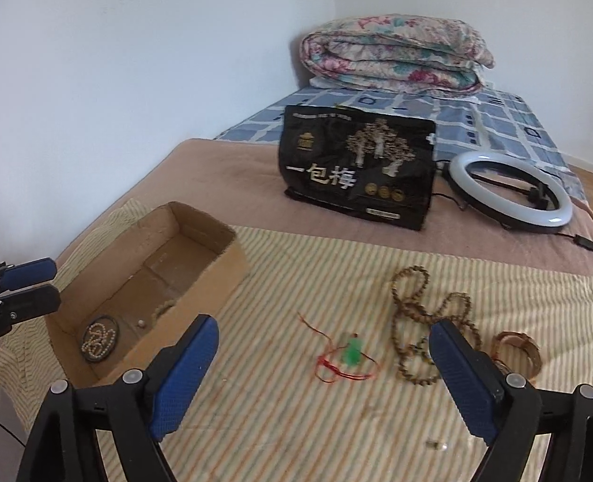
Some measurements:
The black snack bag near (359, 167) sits 0.39 metres from the camera.
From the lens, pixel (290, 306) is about 0.32 metres away.
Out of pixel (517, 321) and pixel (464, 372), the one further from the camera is pixel (517, 321).
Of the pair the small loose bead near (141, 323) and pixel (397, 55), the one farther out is pixel (397, 55).
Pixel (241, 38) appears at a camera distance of 0.76 metres.
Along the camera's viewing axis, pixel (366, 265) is 0.34 metres out.
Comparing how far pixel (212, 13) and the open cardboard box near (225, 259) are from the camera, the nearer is the open cardboard box near (225, 259).
